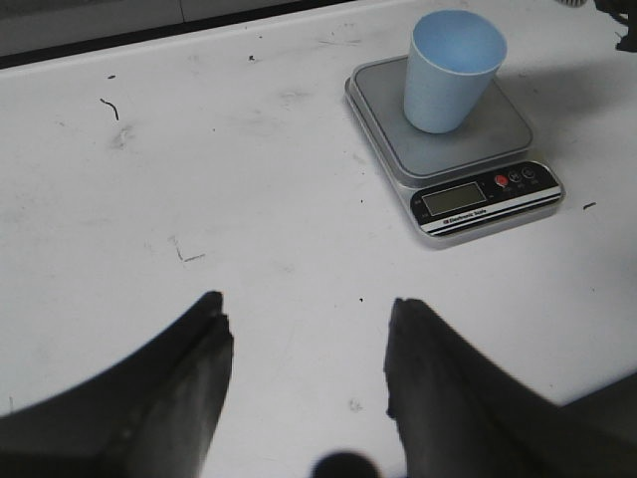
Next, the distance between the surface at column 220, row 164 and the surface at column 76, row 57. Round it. 8 inches
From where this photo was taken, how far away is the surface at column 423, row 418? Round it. 4 inches
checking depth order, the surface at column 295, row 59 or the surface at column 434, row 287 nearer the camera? The surface at column 434, row 287
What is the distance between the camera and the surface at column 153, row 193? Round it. 17 inches
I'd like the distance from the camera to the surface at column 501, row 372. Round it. 3 inches
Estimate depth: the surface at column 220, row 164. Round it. 18 inches
